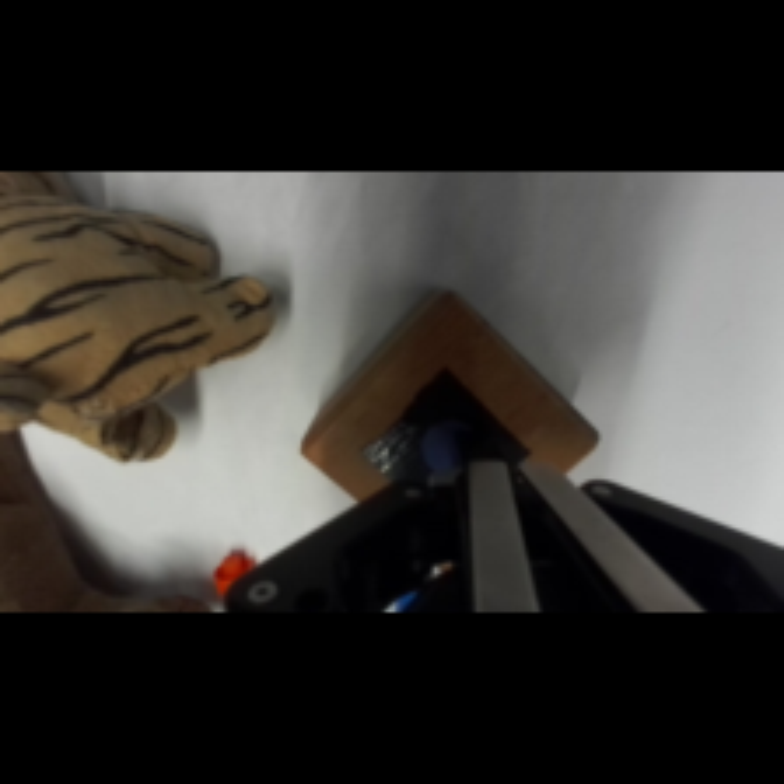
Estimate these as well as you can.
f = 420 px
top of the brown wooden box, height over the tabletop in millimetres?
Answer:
39 millimetres
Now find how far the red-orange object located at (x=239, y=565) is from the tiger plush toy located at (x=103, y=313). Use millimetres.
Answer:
147 millimetres
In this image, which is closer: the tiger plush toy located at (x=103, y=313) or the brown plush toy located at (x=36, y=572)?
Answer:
The tiger plush toy
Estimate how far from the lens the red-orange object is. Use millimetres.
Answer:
220 millimetres
